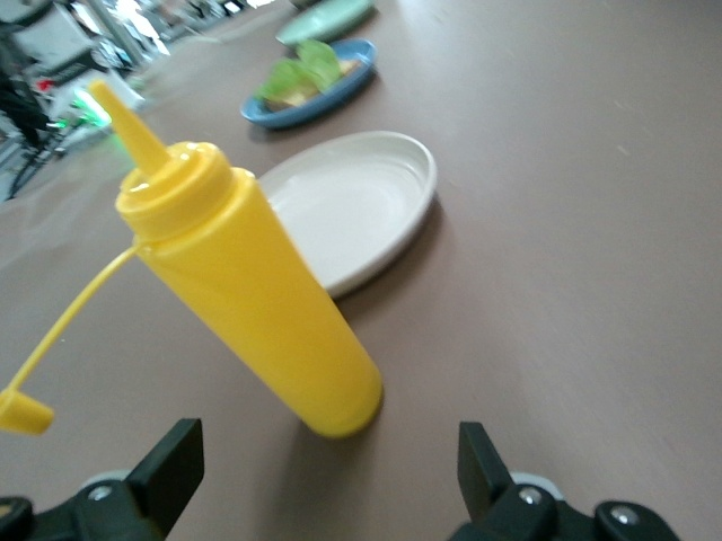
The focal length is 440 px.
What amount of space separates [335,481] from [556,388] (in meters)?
0.112

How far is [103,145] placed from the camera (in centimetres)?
88.7

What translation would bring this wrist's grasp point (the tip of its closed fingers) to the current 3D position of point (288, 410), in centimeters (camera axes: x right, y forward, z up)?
(-3.2, 8.4, -1.9)

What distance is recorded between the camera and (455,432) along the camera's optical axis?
0.202m

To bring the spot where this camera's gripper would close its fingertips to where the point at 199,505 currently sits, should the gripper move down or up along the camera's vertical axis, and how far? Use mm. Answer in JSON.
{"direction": "down", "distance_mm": 63}

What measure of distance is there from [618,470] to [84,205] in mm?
748

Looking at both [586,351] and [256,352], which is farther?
[586,351]

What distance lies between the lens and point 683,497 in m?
0.153

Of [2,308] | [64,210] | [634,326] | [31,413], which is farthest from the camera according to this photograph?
[64,210]

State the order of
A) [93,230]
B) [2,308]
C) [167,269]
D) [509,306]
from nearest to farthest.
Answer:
[167,269], [509,306], [2,308], [93,230]

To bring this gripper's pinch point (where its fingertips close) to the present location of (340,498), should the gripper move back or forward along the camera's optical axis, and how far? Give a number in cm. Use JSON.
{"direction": "forward", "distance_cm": 3.7}

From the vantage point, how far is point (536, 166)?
1.017ft

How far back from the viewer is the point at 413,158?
352mm

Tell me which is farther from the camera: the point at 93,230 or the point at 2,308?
the point at 93,230

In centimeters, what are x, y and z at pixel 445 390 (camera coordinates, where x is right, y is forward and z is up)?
(4.1, 21.8, -5.9)

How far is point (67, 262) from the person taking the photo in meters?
0.534

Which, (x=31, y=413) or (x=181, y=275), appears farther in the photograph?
(x=181, y=275)

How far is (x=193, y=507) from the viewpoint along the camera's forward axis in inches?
8.99

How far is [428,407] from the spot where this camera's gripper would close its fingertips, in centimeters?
6.7

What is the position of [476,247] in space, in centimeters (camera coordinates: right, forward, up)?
(7.2, 27.8, 1.6)

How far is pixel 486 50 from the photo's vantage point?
47.8 cm

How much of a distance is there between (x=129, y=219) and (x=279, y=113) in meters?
0.438

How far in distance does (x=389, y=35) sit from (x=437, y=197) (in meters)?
0.440

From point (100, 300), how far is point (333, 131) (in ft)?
0.987

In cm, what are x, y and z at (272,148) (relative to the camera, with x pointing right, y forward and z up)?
(-11.0, 52.5, 15.0)

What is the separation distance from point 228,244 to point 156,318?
0.272m

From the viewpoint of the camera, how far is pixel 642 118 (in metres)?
0.300
